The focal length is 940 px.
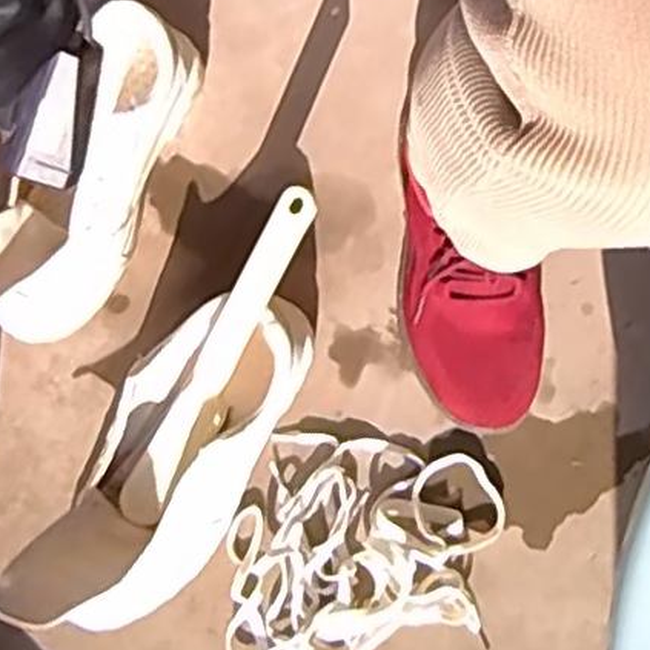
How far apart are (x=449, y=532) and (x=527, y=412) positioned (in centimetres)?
9.7

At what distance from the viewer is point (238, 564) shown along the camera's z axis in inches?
25.75

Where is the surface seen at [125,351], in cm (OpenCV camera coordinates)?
(-14.4, 1.9, 69.7)

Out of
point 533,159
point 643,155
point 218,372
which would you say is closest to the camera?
point 643,155

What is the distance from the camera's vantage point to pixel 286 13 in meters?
0.724

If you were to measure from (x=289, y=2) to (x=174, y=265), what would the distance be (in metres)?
0.223

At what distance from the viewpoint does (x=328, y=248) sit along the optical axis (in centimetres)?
68.9

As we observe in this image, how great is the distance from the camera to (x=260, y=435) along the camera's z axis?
638 mm

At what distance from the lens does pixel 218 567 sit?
0.657 meters

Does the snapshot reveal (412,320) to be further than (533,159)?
Yes

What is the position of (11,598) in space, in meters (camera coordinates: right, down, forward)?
(-0.187, 0.164, 0.586)

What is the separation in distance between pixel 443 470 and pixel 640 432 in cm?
14.0

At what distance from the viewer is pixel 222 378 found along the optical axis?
605mm

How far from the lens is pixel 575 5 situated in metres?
0.233

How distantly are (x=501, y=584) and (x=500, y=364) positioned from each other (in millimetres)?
151

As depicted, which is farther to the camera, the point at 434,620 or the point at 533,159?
the point at 434,620

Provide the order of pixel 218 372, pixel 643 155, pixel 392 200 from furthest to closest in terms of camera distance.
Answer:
pixel 392 200 → pixel 218 372 → pixel 643 155

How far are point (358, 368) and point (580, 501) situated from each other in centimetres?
18.0

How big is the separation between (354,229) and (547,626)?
308mm

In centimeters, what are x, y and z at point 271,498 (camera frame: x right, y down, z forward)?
(-3.7, 12.0, 65.9)

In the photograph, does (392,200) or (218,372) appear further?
(392,200)

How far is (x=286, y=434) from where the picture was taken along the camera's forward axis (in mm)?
666

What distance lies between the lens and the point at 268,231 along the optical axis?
0.577 meters
